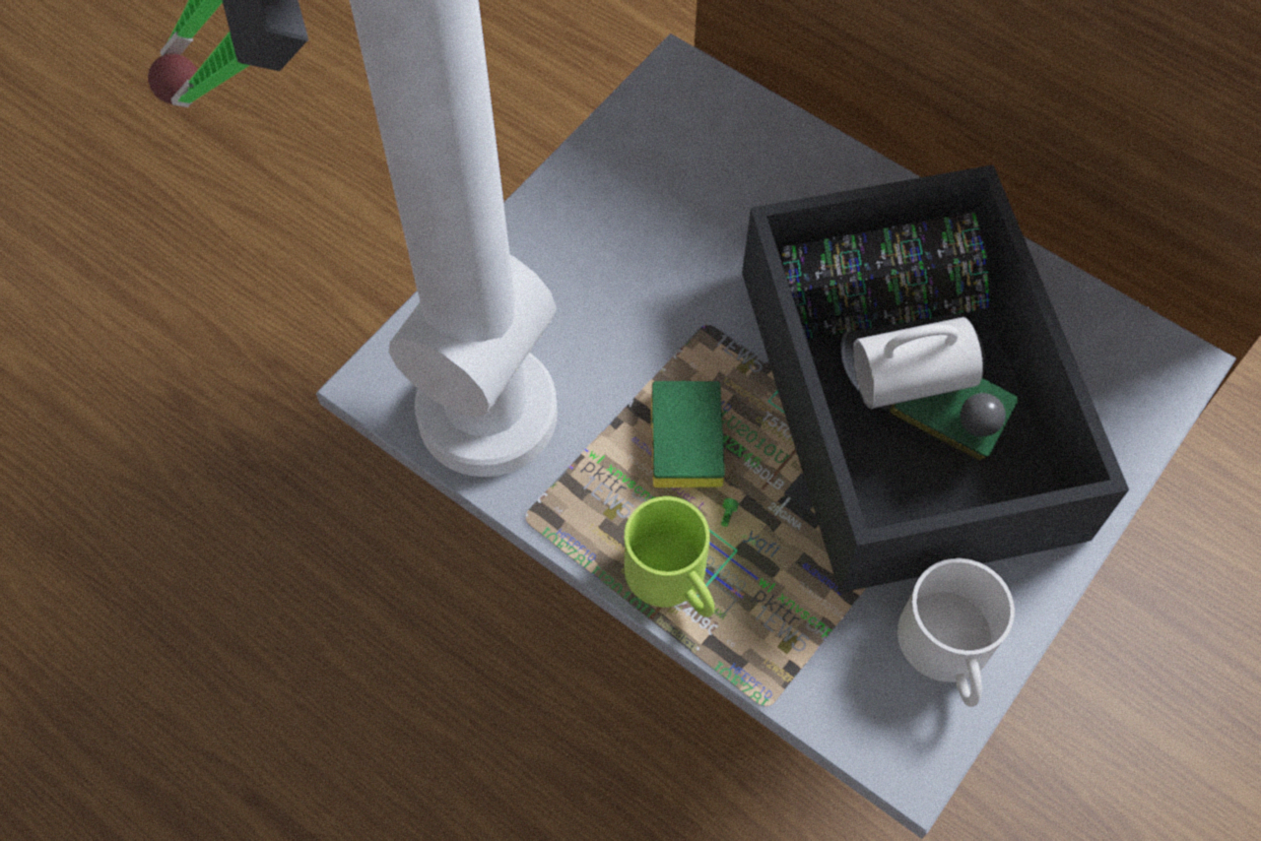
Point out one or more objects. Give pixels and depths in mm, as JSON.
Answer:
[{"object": "box", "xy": [889, 276], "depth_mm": 1437}]

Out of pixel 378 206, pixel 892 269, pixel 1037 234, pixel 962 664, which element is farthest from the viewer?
pixel 378 206

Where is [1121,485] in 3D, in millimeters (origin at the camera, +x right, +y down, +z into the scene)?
(451, 59, 1328)

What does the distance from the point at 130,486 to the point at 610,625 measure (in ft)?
2.704

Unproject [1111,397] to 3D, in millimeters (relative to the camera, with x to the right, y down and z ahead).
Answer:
(503, -24, 1511)

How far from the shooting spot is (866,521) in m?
1.437

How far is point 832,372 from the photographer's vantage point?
1.516 m

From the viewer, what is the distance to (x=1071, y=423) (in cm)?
139.5

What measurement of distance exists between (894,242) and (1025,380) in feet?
0.653

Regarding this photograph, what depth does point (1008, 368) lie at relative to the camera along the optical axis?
1.520 metres

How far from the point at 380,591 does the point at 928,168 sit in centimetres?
109.9

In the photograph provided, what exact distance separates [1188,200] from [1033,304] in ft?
0.757

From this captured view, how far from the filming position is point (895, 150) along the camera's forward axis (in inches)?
68.87

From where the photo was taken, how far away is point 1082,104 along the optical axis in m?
1.505

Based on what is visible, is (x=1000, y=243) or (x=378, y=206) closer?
(x=1000, y=243)

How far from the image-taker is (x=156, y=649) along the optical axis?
2.246 meters

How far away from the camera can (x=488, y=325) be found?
1270 millimetres
